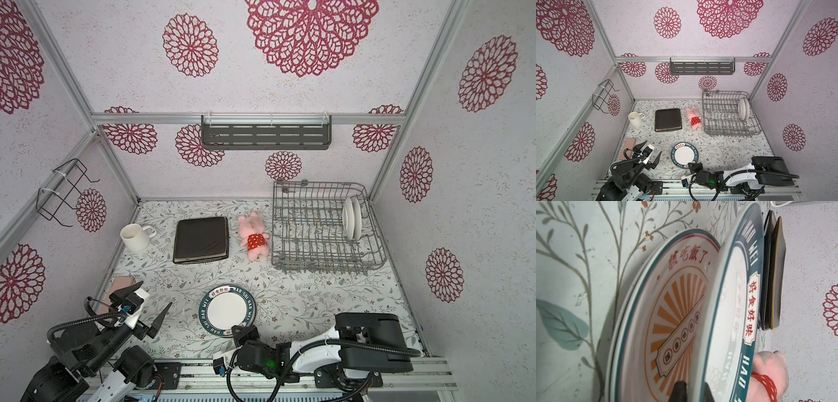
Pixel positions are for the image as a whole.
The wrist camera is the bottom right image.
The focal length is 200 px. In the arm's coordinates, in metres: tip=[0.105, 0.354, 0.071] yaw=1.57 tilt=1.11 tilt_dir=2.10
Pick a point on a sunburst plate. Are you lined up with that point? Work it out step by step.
Sunburst plate: at (674, 305)
Where the gripper would land if lowered straight down: (633, 375)
Offset right in the image ≈ 0.049 m
Offset up in the image ≈ 0.033 m
Image right, in the arm's axes = (cos(yaw), sin(yaw)) = (cos(1.57), sin(1.57)) = (0.001, 1.000)
Image up, in the arm's axes = (-sin(yaw), cos(yaw)) = (-1.000, 0.001)
Move = offset right × image right + offset up × image up = 0.049 × (0.001, 1.000) + 0.033 × (-1.000, 0.001) = (-0.033, 0.049) m
New position = tip + move = (0.105, 0.354) + (-0.033, 0.049) = (0.072, 0.403) m
Distance to move = √((-0.033)² + 0.049²) = 0.059 m
Lined up (within 0.02 m)? 0.059 ≥ 0.02, so no
